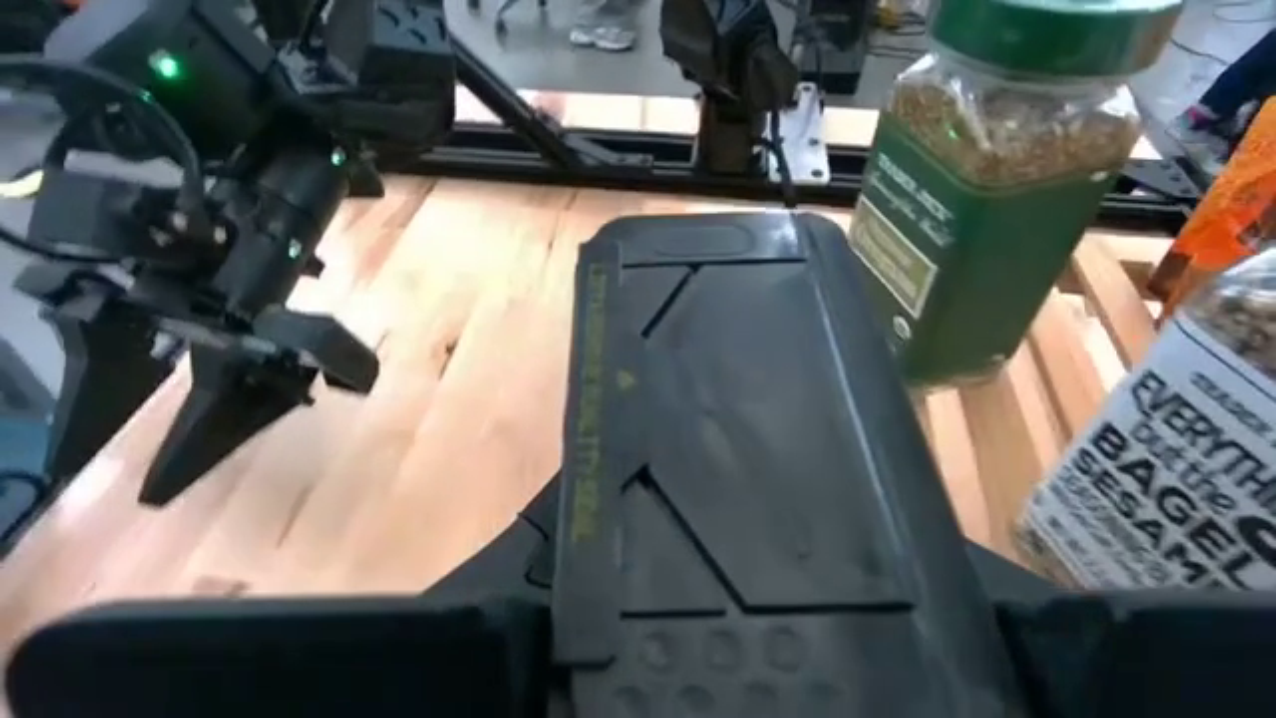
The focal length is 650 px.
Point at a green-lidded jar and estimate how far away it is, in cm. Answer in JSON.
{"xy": [1007, 128], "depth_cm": 13.9}
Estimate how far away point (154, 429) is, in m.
0.395
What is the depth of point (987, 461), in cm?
37.1
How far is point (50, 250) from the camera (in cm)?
25.7
